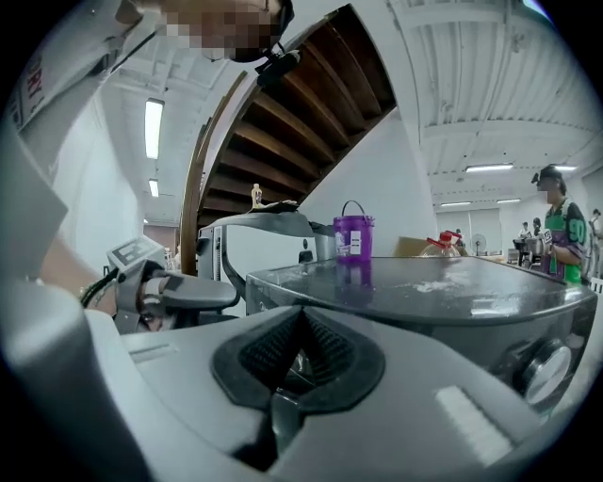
- Work out how far the purple detergent jug at column 355, row 236 is from the surface at column 388, row 173. [inches] Reply in plain English.
- Around 51.5 inches.
- closer to camera: the surface at column 185, row 232 or the purple detergent jug at column 355, row 236? Reply in plain English.
- The nearer one is the purple detergent jug at column 355, row 236.
- distance camera the surface at column 213, row 227
[inches] Reply in plain English.
- It's roughly 26.1 inches from the lens.
- Depth of the surface at column 234, row 112 from the viewer? [inches] Reply in plain English.
- Looks like 32.1 inches.
- From this vantage point, how far off is the surface at column 224, row 163? [inches] Reply in plain English.
- Estimated at 40.9 inches.
- how far away is the surface at column 399, row 222 from the surface at column 376, row 213
[inches] Reply in plain English.
- About 10.1 inches.
- How far is it from the surface at column 234, row 112 over to the surface at column 224, row 163? [inches] Reply in plain English.
- It's about 16.6 inches.
- Tell me how far into the scene the surface at column 399, row 222 sits, measured from the camera. [inches] Reply in plain English.
- Somewhere near 50.9 inches.
